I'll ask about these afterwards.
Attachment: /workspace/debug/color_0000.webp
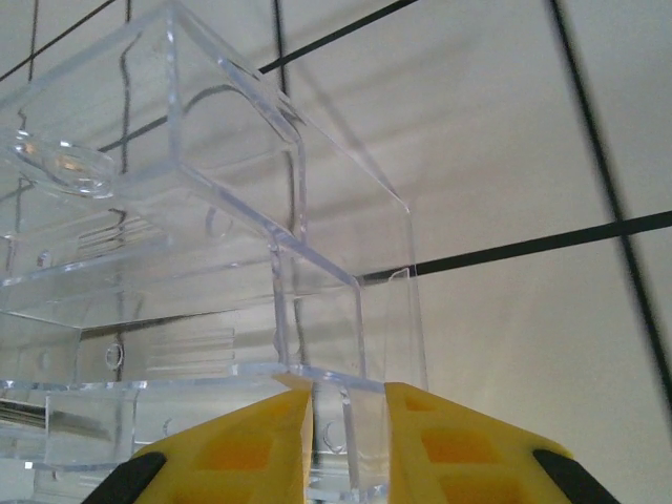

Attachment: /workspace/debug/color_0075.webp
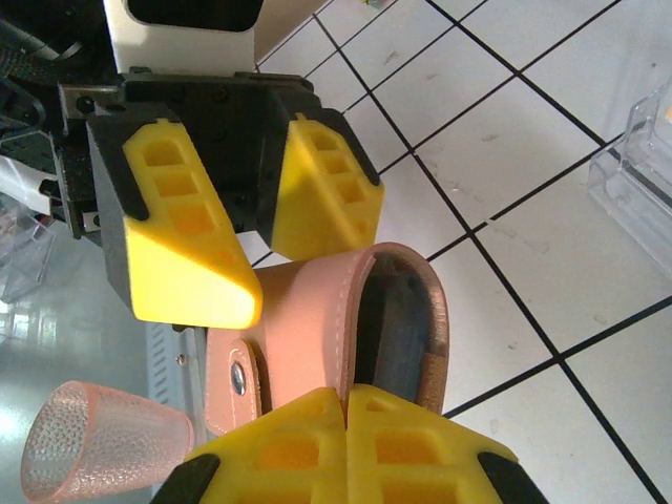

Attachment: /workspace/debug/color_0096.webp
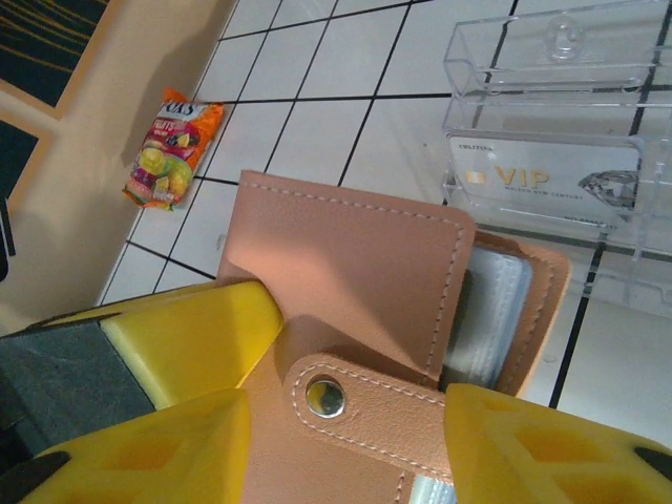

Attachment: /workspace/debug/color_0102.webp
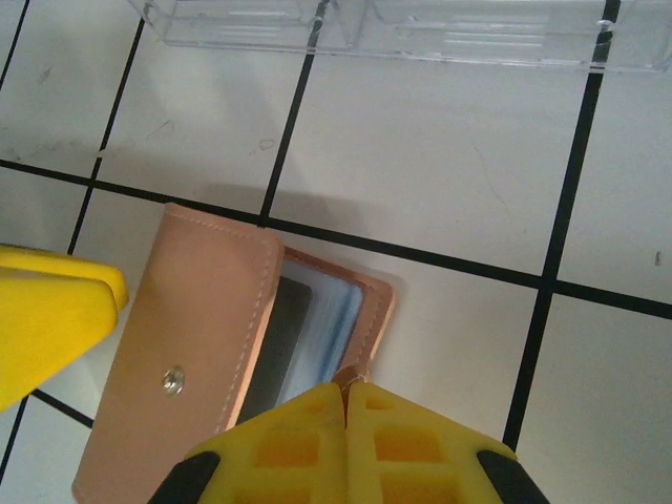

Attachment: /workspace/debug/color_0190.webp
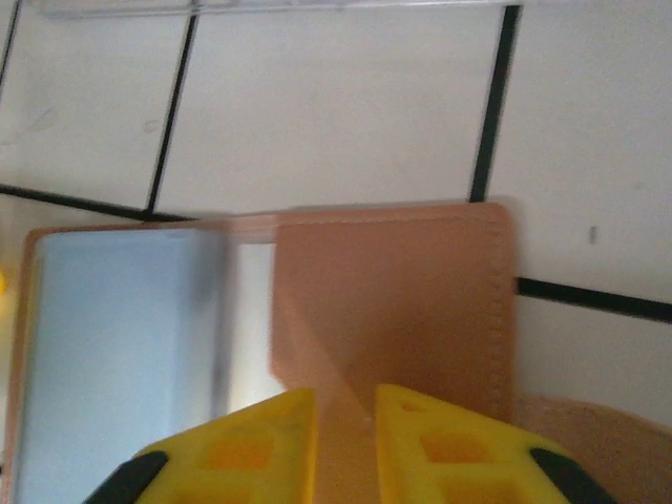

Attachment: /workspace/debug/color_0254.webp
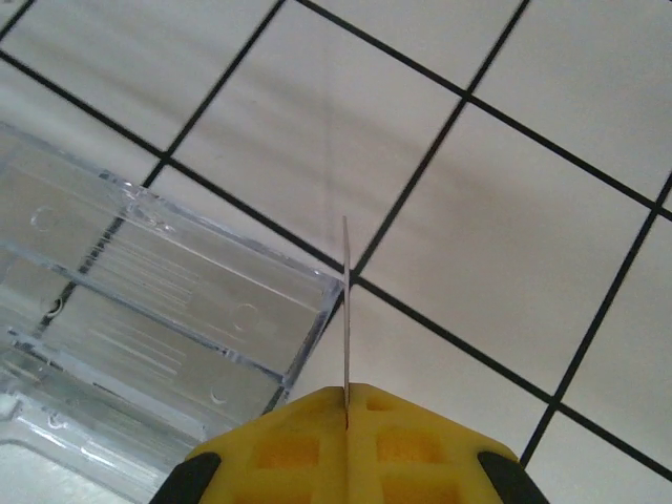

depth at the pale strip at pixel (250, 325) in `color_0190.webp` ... 11.4 centimeters
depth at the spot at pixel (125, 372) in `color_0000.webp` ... 18.7 centimeters
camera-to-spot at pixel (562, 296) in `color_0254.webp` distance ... 17.9 centimeters
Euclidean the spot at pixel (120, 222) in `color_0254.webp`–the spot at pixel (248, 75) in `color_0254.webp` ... 8.8 centimeters
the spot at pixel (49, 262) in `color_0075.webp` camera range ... 67.2 centimeters
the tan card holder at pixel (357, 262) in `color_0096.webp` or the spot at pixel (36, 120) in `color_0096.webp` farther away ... the spot at pixel (36, 120) in `color_0096.webp`
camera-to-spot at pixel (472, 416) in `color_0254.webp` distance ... 17.1 centimeters
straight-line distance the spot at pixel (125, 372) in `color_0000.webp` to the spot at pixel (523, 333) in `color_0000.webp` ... 16.7 centimeters
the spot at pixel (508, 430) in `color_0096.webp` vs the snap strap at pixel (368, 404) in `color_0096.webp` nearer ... the spot at pixel (508, 430) in `color_0096.webp`
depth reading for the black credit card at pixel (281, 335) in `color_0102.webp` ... 13.7 centimeters
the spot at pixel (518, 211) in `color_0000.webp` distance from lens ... 12.1 centimeters
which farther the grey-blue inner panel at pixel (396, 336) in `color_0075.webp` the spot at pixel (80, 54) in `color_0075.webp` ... the spot at pixel (80, 54) in `color_0075.webp`
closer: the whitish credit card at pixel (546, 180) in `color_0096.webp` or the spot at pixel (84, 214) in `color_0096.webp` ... the whitish credit card at pixel (546, 180) in `color_0096.webp`
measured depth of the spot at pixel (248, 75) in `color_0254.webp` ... 19.2 centimeters
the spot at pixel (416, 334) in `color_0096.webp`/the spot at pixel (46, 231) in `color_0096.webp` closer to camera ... the spot at pixel (416, 334) in `color_0096.webp`
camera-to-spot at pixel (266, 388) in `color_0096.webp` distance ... 11.5 centimeters
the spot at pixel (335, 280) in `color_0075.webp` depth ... 9.3 centimeters
